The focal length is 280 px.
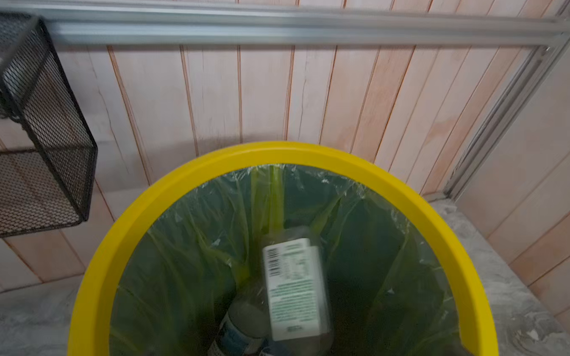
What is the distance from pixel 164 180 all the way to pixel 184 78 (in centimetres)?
18.1

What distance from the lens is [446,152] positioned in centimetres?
66.0

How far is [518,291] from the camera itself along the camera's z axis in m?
0.538

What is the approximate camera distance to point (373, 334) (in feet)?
0.981

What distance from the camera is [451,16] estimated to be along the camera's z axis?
41.2cm

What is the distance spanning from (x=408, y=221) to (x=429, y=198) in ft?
1.759

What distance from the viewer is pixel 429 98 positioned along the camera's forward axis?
0.537m

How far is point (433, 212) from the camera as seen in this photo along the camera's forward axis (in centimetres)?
24.5

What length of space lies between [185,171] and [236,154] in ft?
0.161

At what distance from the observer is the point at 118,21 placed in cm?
29.1

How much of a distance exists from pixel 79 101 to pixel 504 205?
0.819 meters

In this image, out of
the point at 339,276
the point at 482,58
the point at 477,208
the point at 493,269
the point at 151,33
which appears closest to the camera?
the point at 151,33

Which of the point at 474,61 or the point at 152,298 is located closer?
the point at 152,298

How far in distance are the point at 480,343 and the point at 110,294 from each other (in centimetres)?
24.0

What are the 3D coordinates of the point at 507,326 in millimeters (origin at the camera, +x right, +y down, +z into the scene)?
(413, 256, 486)

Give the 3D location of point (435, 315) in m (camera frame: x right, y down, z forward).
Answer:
(0.120, 0.102, 0.213)

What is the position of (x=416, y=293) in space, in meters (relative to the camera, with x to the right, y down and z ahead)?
(0.117, 0.096, 0.240)

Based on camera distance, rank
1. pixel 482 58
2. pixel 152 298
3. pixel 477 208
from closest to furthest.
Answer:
pixel 152 298
pixel 482 58
pixel 477 208

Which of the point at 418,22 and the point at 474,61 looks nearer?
the point at 418,22

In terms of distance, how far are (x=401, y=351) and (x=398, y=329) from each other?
0.019m

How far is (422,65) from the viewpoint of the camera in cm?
48.4

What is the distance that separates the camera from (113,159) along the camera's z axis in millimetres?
411

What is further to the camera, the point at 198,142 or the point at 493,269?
the point at 493,269
